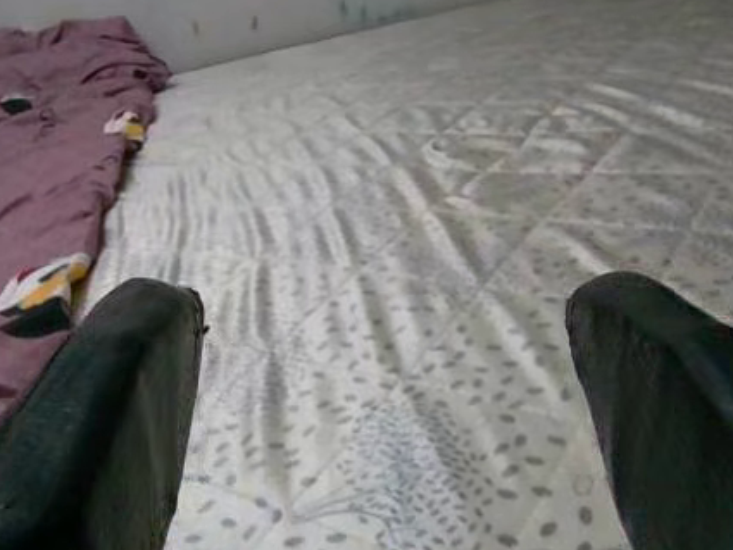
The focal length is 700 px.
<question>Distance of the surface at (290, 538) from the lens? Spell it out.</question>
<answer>Three hundred eight millimetres</answer>
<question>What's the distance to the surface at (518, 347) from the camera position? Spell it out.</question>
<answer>Three hundred ninety-four millimetres</answer>
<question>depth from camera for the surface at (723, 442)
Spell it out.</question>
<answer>Sixty-eight millimetres</answer>
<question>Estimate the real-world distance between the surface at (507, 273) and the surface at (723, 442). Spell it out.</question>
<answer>Four hundred two millimetres</answer>
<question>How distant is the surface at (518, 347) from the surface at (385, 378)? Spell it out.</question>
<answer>Seventy-six millimetres</answer>
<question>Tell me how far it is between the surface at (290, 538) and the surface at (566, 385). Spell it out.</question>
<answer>One hundred fifty-five millimetres</answer>
